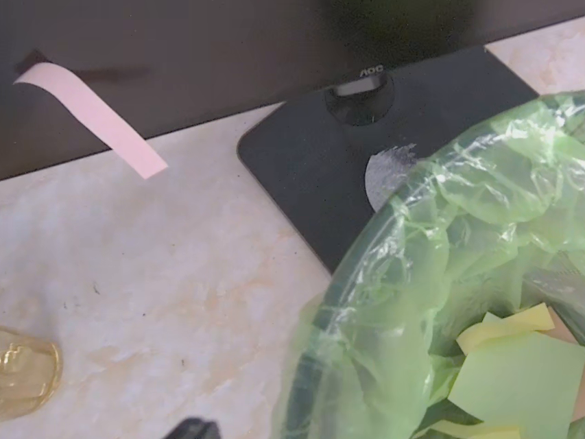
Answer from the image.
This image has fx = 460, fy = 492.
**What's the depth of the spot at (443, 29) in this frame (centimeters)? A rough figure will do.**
22 centimeters.

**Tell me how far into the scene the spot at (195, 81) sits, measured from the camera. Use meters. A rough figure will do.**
0.25 meters.

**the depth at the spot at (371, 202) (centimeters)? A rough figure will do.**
40 centimeters.

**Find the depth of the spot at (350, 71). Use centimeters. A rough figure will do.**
25 centimeters.

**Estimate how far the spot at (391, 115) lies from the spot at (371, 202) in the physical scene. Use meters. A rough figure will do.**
0.08 meters.

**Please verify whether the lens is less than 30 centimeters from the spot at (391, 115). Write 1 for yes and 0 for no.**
0

